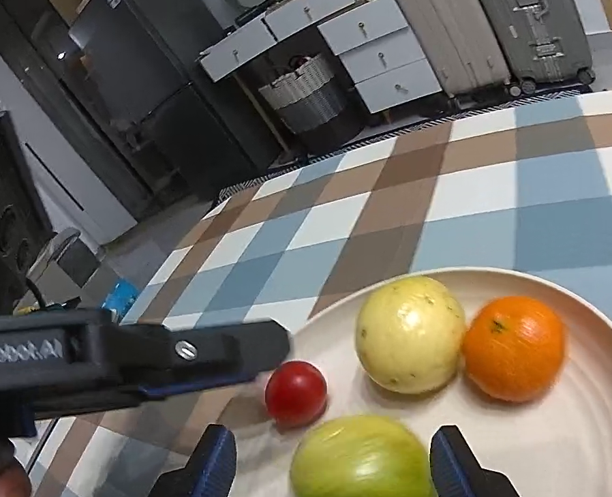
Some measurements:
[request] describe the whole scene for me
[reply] A black gripper is over a light plate holding a small red fruit, a yellow-green one, a pale yellow one and an orange one. The plate sits on a table with a blue, brown and white checked cloth. Behind it are white drawers, a woven basket and some suitcases.
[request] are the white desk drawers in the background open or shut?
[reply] Shut
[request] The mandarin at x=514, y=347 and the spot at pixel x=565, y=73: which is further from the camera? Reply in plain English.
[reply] Comparing how far the mandarin at x=514, y=347 and the spot at pixel x=565, y=73 are from the camera, the farther is the spot at pixel x=565, y=73.
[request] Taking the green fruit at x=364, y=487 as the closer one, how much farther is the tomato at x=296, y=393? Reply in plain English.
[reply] The depth offset of the tomato at x=296, y=393 relative to the green fruit at x=364, y=487 is 7.3 cm.
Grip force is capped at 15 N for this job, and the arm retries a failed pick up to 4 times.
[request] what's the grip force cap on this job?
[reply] The grip force is capped at 15 N.
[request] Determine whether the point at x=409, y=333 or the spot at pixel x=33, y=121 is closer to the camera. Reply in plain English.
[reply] Of the point at x=409, y=333 and the spot at pixel x=33, y=121, the camera is closer to the point at x=409, y=333.
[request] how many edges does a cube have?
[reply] A cube has 12 edges.
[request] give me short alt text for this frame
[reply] A robot gripper reaches over a pale plate of colorful round fruit on a checked tablecloth.
